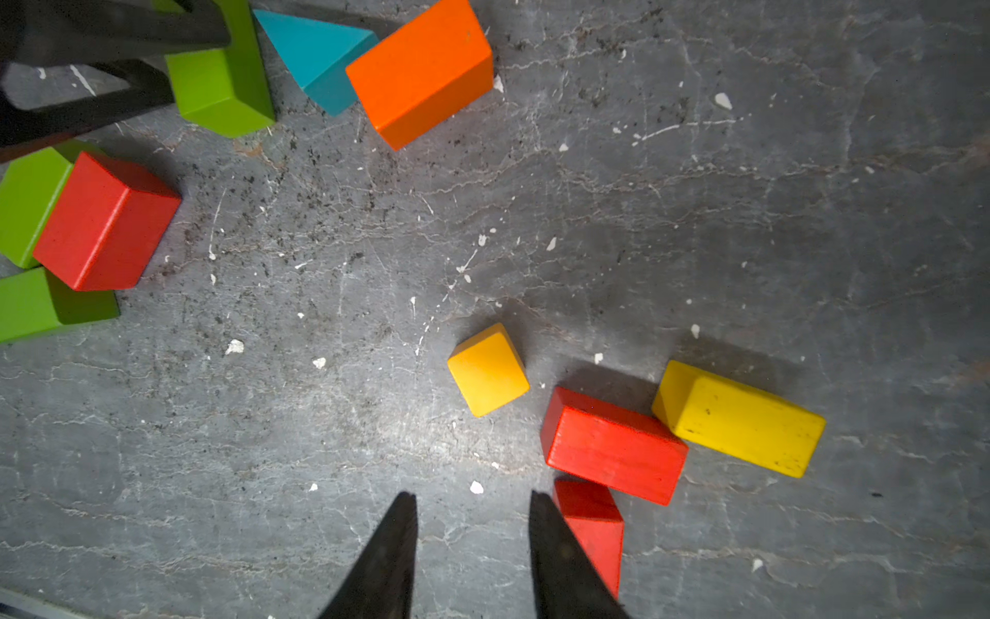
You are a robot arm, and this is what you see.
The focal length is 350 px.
Query: Please compute the straight-line distance between the yellow bar at (739,418) and the orange-yellow cube at (487,370). Reply in plain English.
Result: Around 0.115 metres, point to point.
Query: The yellow bar: how wide? Reply in plain English.
Result: I'd put it at 0.031 metres.
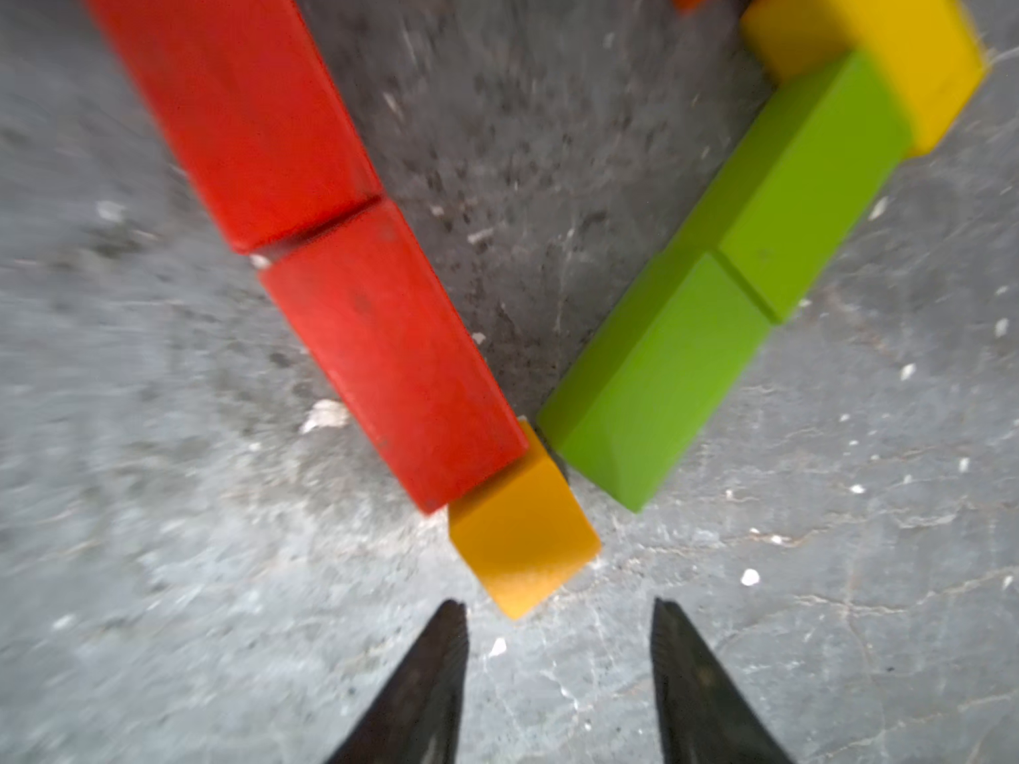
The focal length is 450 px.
Query: The orange-yellow cube: how wide? Reply in plain English.
Result: I'd put it at 0.029 metres.
